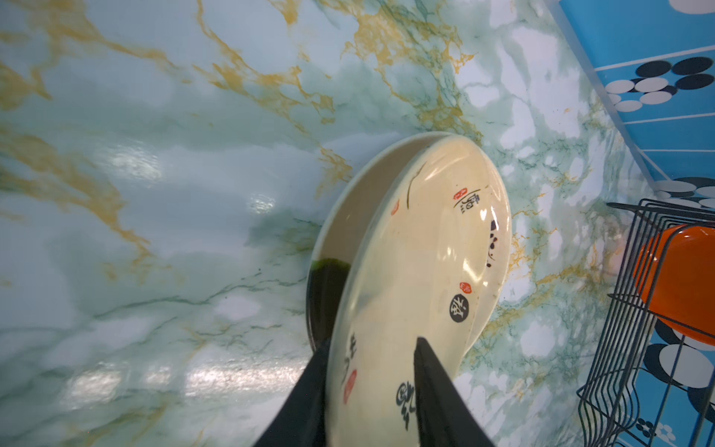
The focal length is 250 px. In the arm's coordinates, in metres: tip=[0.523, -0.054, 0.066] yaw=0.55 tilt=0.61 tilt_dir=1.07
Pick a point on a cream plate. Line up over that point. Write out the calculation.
Cream plate: at (428, 272)
Spot straight below the gripper: (323, 295)
Offset right in the picture ≈ 0.058 m
Offset up in the picture ≈ 0.007 m
Picture right, in the arm's axes = (cos(yaw), sin(yaw)) = (cos(0.55), sin(0.55)) = (0.853, 0.523)
Picture up, in the arm's axes = (-sin(yaw), cos(yaw)) = (-0.523, 0.853)
Move = offset right · picture right + offset up · picture up = 0.058 · (0.853, 0.523) + 0.007 · (-0.523, 0.853) = (0.046, 0.036) m
Target = tip + move = (0.523, -0.054) + (0.046, 0.036) = (0.569, -0.018) m
Distance to move = √(0.046² + 0.036²) = 0.058 m
Lined up already (within 0.02 m)? 0.058 ≥ 0.02, so no
